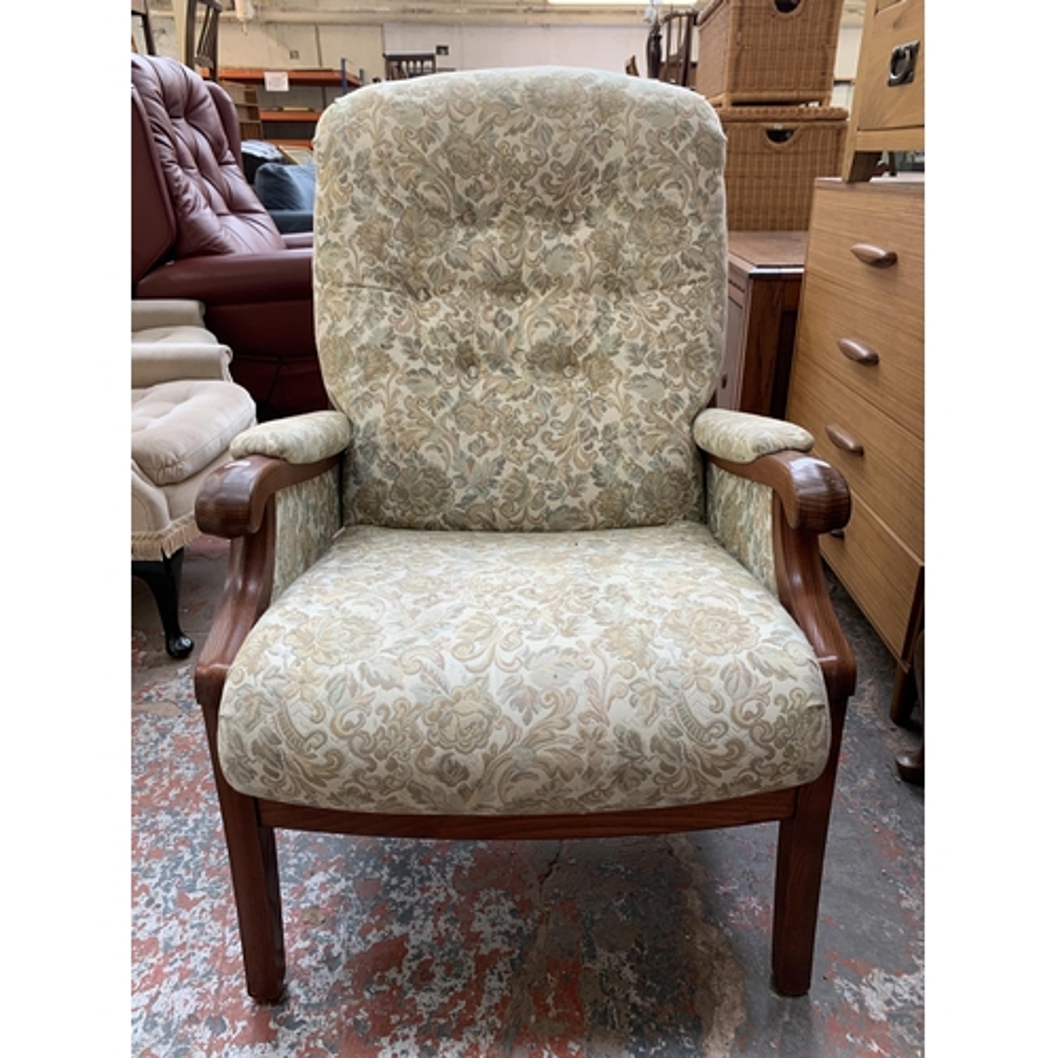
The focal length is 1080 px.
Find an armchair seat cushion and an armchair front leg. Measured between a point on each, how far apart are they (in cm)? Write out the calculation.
Armchair seat cushion: at (523, 676), depth ~ 93.6 cm
Armchair front leg: at (233, 621), depth ~ 100.5 cm
Difference across the image ~ 27.4 cm
Depth difference = 100.5 - 93.6 = 6.9 cm
Distance = sqrt(difference across the image**2 + depth difference**2) = sqrt(27.4**2 + 6.9**2) = 28.3 cm
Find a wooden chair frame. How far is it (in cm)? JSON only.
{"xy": [786, 807], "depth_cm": 99.1}
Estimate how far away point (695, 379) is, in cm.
129.1
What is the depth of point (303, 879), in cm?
121.0
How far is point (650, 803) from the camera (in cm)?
94.5
